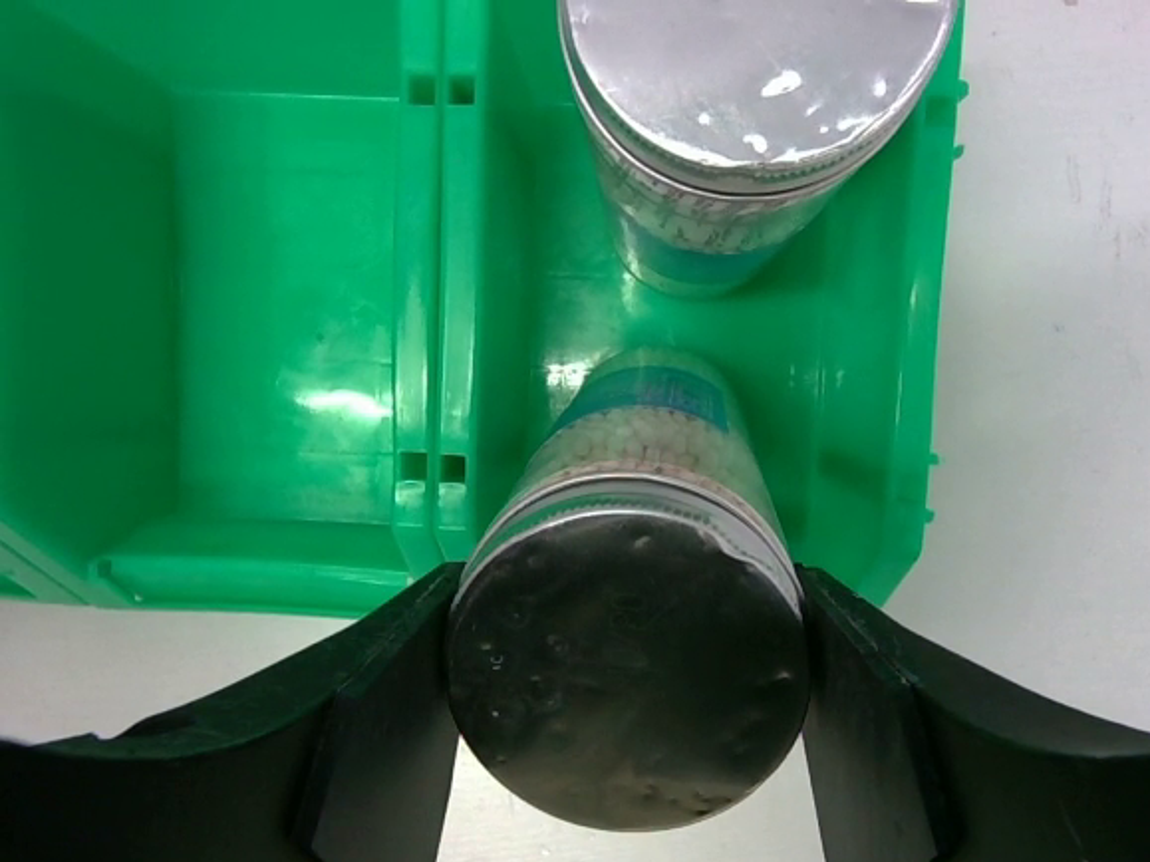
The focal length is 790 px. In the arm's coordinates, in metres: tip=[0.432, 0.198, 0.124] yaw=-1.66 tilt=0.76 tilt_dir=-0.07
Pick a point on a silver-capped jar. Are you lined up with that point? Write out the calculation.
Silver-capped jar: at (628, 650)
Going straight down, the gripper lands at: (628, 582)
Error right in the image ≈ 0.001 m
Error up in the image ≈ -0.001 m
Image right, in the arm's axes = (cos(yaw), sin(yaw)) = (cos(-1.66), sin(-1.66)) = (-0.089, -0.996)
Image up, in the arm's axes = (-sin(yaw), cos(yaw)) = (0.996, -0.089)
Move = error right × image right + error up × image up = 0.001 × (-0.089, -0.996) + (-0.001) × (0.996, -0.089) = (-0.001, -0.001) m
Target = tip + move = (0.432, 0.198) + (-0.001, -0.001) = (0.431, 0.197) m
Distance to move = √((-0.001)² + (-0.001)²) = 0.001 m
Lined up (within 0.02 m)? 0.001 < 0.02, so yes
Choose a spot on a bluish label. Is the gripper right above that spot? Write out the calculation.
Bluish label: at (668, 388)
Going straight down, the gripper lands at: (628, 582)
Error right in the image ≈ 0.008 m
Error up in the image ≈ 0.038 m
Image right, in the arm's axes = (cos(yaw), sin(yaw)) = (cos(-1.66), sin(-1.66)) = (-0.089, -0.996)
Image up, in the arm's axes = (-sin(yaw), cos(yaw)) = (0.996, -0.089)
Move = error right × image right + error up × image up = 0.008 × (-0.089, -0.996) + 0.038 × (0.996, -0.089) = (0.037, -0.011) m
Target = tip + move = (0.432, 0.198) + (0.037, -0.011) = (0.469, 0.187) m
Distance to move = √(0.037² + (-0.011)²) = 0.039 m
Lined up (within 0.02 m)? 0.039 ≥ 0.02, so no
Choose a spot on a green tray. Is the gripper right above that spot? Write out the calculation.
Green tray: at (314, 283)
Going straight down, the gripper lands at: (628, 582)
Error right in the image ≈ -0.109 m
Error up in the image ≈ 0.076 m
Image right, in the arm's axes = (cos(yaw), sin(yaw)) = (cos(-1.66), sin(-1.66)) = (-0.089, -0.996)
Image up, in the arm's axes = (-sin(yaw), cos(yaw)) = (0.996, -0.089)
Move = error right × image right + error up × image up = -0.109 × (-0.089, -0.996) + 0.076 × (0.996, -0.089) = (0.085, 0.102) m
Target = tip + move = (0.432, 0.198) + (0.085, 0.102) = (0.517, 0.300) m
Distance to move = √(0.085² + 0.102²) = 0.133 m
Lined up (within 0.02 m)? 0.133 ≥ 0.02, so no
